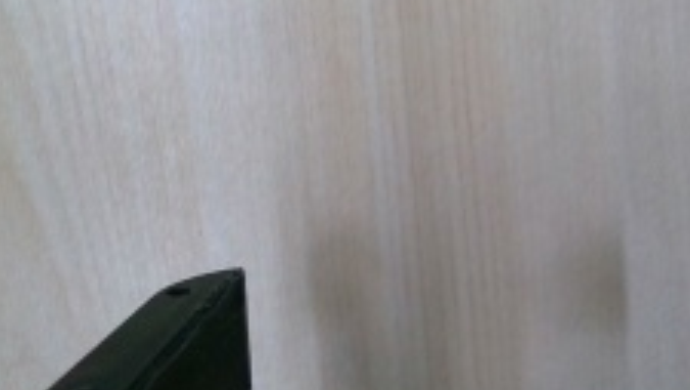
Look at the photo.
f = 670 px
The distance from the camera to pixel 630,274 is 12 cm.
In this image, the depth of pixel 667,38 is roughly 12 cm.
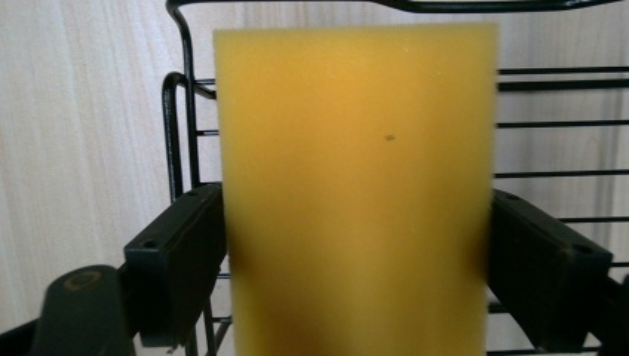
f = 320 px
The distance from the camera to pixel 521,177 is 15 cm.
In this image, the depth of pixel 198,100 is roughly 14 cm.
